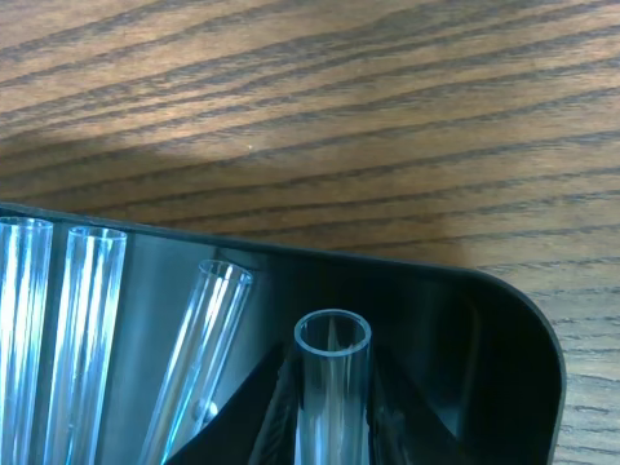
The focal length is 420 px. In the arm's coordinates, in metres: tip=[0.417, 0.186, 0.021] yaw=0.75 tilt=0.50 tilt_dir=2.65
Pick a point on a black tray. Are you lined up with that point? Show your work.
Black tray: at (465, 331)
Going straight down, the gripper lands at: (331, 366)
Error right in the picture ≈ 0.035 m
Error up in the picture ≈ 0.002 m
Picture right, in the arm's axes = (cos(yaw), sin(yaw)) = (cos(0.75), sin(0.75)) = (0.732, 0.682)
Picture up, in the arm's axes = (-sin(yaw), cos(yaw)) = (-0.682, 0.732)
Move = error right * picture right + error up * picture up = 0.035 * (0.732, 0.682) + 0.002 * (-0.682, 0.732) = (0.024, 0.025) m
Goal = tip + move = (0.417, 0.186) + (0.024, 0.025) = (0.441, 0.211) m
Length of the move = sqrt(0.024^2 + 0.025^2) = 0.035 m
Lined up (within 0.02 m)? 0.035 >= 0.02, so no
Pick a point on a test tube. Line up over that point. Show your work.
Test tube: at (181, 415)
Going straight down, the gripper lands at: (331, 366)
Error right in the picture ≈ -0.058 m
Error up in the picture ≈ -0.034 m
Picture right, in the arm's axes = (cos(yaw), sin(yaw)) = (cos(0.75), sin(0.75)) = (0.732, 0.682)
Picture up, in the arm's axes = (-sin(yaw), cos(yaw)) = (-0.682, 0.732)
Move = error right * picture right + error up * picture up = -0.058 * (0.732, 0.682) + (-0.034) * (-0.682, 0.732) = (-0.019, -0.064) m
Goal = tip + move = (0.417, 0.186) + (-0.019, -0.064) = (0.398, 0.122) m
Length of the move = sqrt((-0.019)^2 + (-0.064)^2) = 0.067 m
Lined up before the move (within 0.02 m)? 0.067 >= 0.02, so no
